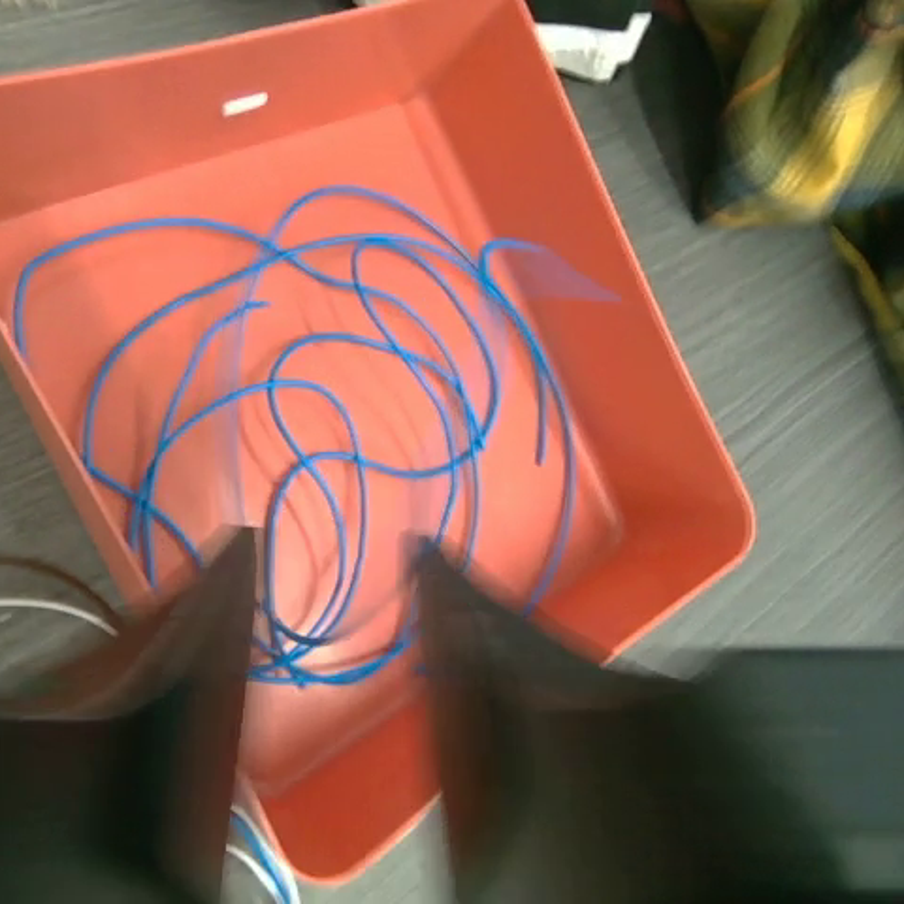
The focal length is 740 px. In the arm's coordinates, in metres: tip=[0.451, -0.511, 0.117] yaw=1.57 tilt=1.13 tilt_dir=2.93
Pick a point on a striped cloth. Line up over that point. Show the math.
Striped cloth: pixel (837, 117)
Where the gripper would land: (222, 569)
Offset right in the picture ≈ 0.206 m
Offset up in the picture ≈ 0.167 m
Picture right, in the arm's axes = (cos(yaw), sin(yaw)) = (cos(1.57), sin(1.57)) = (0.001, 1.000)
Picture up, in the arm's axes = (-sin(yaw), cos(yaw)) = (-1.000, 0.001)
Move = offset right × picture right + offset up × picture up = 0.206 × (0.001, 1.000) + 0.167 × (-1.000, 0.001) = (-0.167, 0.206) m
Target = tip + move = (0.451, -0.511) + (-0.167, 0.206) = (0.284, -0.305) m
Distance to move = √((-0.167)² + 0.206²) = 0.265 m
Lined up before the move (within 0.02 m)? 0.265 ≥ 0.02, so no
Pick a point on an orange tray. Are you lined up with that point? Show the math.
Orange tray: pixel (428, 102)
Where the gripper would land: (222, 569)
Offset right in the picture ≈ 0.068 m
Offset up in the picture ≈ 0.175 m
Picture right, in the arm's axes = (cos(yaw), sin(yaw)) = (cos(1.57), sin(1.57)) = (0.001, 1.000)
Picture up, in the arm's axes = (-sin(yaw), cos(yaw)) = (-1.000, 0.001)
Move = offset right × picture right + offset up × picture up = 0.068 × (0.001, 1.000) + 0.175 × (-1.000, 0.001) = (-0.175, 0.068) m
Target = tip + move = (0.451, -0.511) + (-0.175, 0.068) = (0.276, -0.443) m
Distance to move = √((-0.175)² + 0.068²) = 0.188 m
Lined up (within 0.02 m)? 0.188 ≥ 0.02, so no
